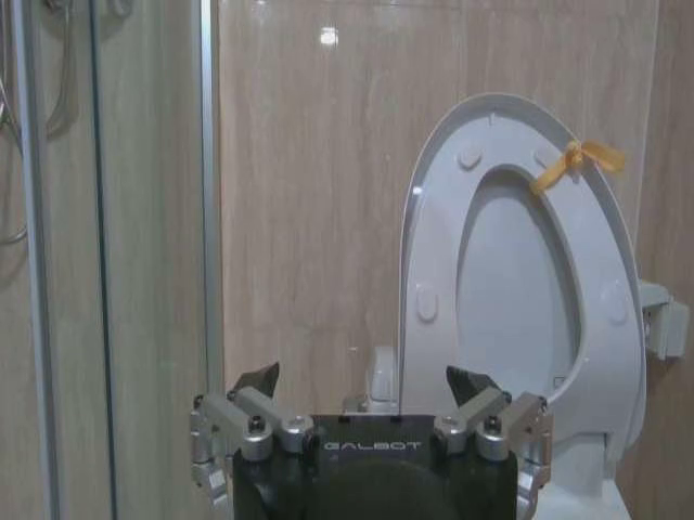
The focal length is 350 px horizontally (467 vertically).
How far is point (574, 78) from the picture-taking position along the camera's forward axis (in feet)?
2.724

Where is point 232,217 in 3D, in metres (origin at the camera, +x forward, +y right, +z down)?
(0.854, -0.294, -0.086)

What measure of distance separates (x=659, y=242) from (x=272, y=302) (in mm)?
923

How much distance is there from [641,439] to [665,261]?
0.335 m

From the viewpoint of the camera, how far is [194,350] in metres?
0.813

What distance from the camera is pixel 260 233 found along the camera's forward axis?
0.856 metres

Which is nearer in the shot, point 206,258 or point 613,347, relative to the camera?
point 613,347

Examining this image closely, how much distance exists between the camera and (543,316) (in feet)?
1.941

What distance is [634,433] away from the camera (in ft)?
1.749

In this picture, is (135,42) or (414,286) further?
(135,42)

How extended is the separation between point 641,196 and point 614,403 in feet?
1.755

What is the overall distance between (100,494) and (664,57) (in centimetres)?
129.6

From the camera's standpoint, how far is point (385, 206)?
0.851m

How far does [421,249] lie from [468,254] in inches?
3.85

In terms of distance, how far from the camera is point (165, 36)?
794 mm

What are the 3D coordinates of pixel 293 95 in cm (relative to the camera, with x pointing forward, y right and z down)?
(83.2, -14.1, -30.1)

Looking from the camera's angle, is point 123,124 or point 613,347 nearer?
point 613,347

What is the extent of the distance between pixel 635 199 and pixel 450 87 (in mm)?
508

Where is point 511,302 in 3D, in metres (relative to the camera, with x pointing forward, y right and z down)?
(0.590, 0.269, 0.050)

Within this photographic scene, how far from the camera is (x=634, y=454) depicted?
873 mm

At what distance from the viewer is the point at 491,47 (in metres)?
0.824
